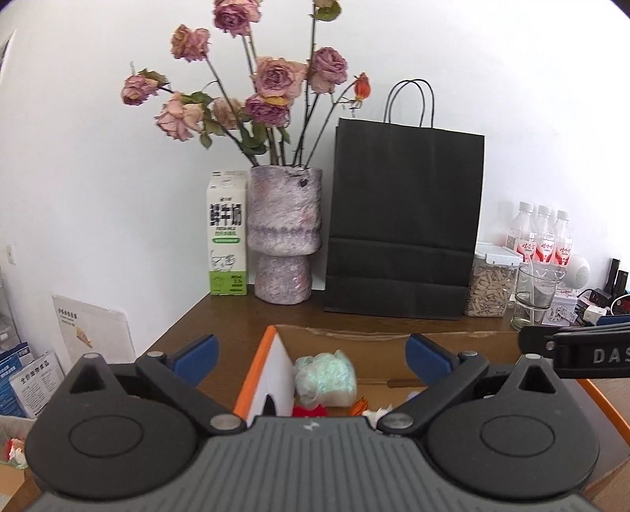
the spot at <332, 78> range from camera = 35.0 centimeters.
the spot at <509, 334> depth estimate = 29.0 centimeters.
greater camera distance (the spot at <209, 190>, the spot at <450, 338>) = The spot at <209, 190>.
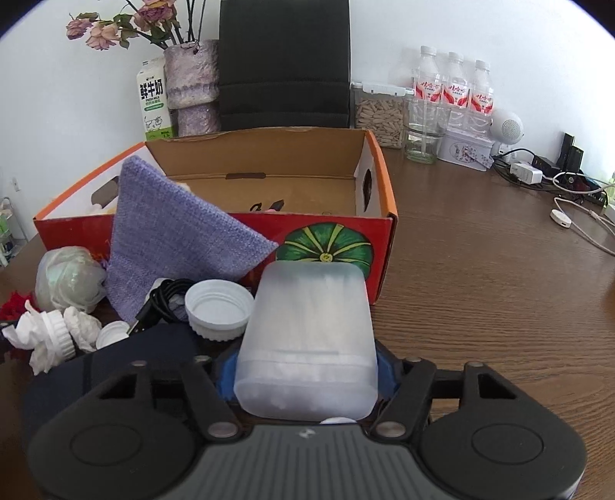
the spot at <539, 174> range from camera = 40.8 centimeters.
the spot at <512, 74> depth estimate = 38.7 centimeters.
greater camera distance (the spot at <501, 169>, the spot at <353, 222>) = The spot at <501, 169>.
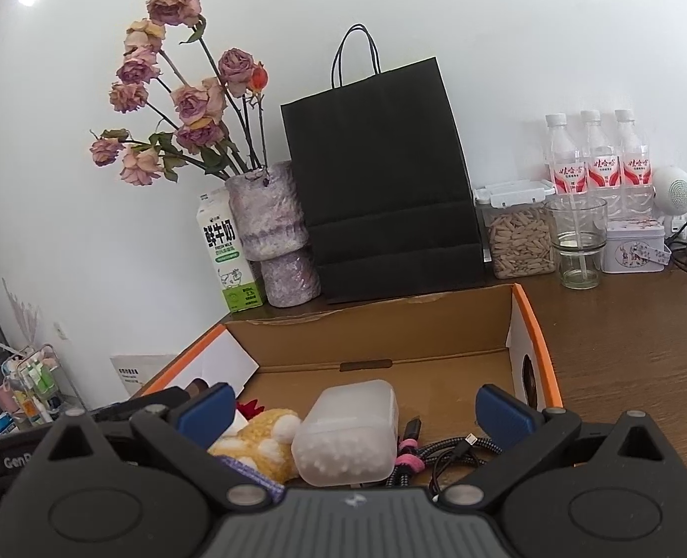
the spot at <391, 153> range from camera = 49.0 centimeters.
the spot at <255, 36> depth estimate = 58.2 centimeters.
greater camera distance (the spot at <342, 172>, the spot at <50, 247>) = The spot at <50, 247>.
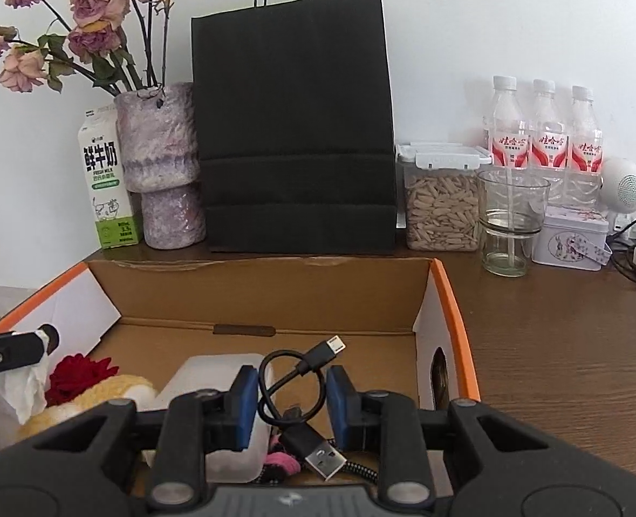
the spot at <383, 353> range from camera = 30.8 centimeters.
the spot at <281, 88> depth estimate = 45.5 centimeters.
greater camera distance (the spot at <142, 390>, the spot at <230, 39>) = The spot at <230, 39>.
